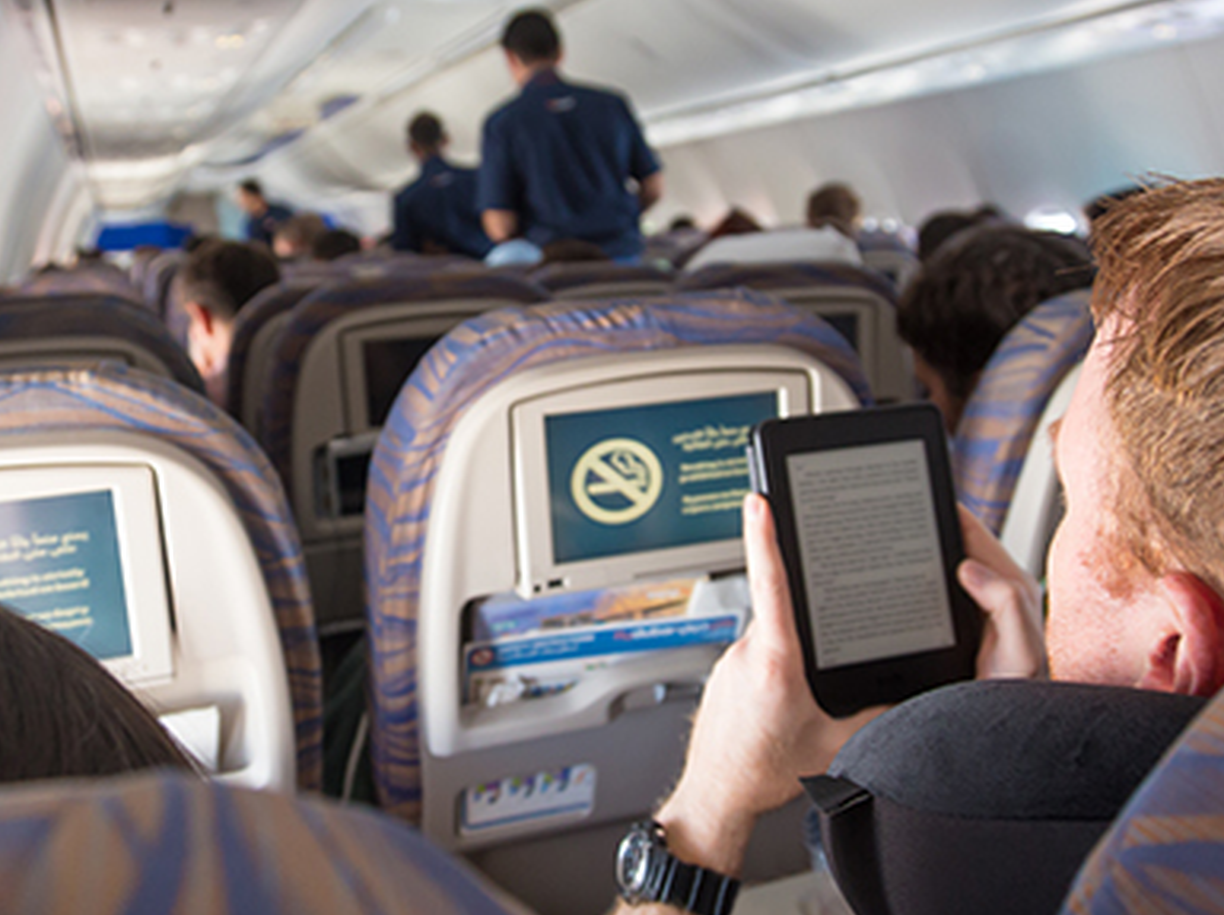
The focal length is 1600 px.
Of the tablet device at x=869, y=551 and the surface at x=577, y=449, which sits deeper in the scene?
surface at x=577, y=449
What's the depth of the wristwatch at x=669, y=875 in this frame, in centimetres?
85.4
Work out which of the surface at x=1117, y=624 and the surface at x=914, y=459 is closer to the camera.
surface at x=1117, y=624
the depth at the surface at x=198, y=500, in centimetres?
101.1
